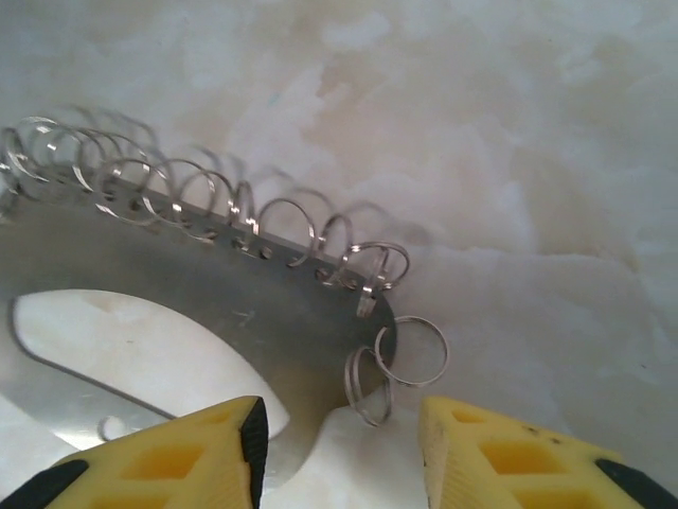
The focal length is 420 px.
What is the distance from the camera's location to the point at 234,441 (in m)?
0.072

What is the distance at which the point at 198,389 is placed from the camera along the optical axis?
0.134m

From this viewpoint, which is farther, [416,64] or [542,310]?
[416,64]

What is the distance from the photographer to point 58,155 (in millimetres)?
155

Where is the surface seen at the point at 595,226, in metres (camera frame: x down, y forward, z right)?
(-0.011, 0.138, 0.085)

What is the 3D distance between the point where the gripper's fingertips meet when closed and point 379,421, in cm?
4.0

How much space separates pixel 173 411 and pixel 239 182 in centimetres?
8.0

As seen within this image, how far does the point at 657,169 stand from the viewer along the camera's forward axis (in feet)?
0.461

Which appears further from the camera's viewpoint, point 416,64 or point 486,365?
point 416,64

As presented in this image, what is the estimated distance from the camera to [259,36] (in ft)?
0.528

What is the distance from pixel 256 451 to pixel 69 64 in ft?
0.548

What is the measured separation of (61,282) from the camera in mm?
144

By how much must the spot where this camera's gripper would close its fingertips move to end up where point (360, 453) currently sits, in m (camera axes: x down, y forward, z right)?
(0.024, 0.034, 0.006)

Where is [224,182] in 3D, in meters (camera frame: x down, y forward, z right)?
(-0.027, 0.149, -0.041)

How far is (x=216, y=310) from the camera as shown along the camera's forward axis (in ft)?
0.455

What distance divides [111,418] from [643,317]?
0.173 m

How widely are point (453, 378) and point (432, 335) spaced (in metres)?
0.014

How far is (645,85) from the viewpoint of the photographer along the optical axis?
0.483ft

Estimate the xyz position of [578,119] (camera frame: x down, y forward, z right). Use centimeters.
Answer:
(-4.9, 14.6, 8.5)

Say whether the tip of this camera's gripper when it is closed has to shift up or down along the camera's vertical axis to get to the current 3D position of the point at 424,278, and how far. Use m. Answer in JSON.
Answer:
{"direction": "up", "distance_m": 0.029}

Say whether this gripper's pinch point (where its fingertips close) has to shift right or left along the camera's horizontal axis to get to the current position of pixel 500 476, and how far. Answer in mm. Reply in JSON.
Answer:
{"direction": "right", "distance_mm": 23}

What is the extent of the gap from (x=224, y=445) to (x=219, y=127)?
0.119 metres

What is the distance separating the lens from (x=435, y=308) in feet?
0.443

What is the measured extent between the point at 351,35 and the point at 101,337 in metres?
0.142

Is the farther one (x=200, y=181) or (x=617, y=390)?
(x=200, y=181)
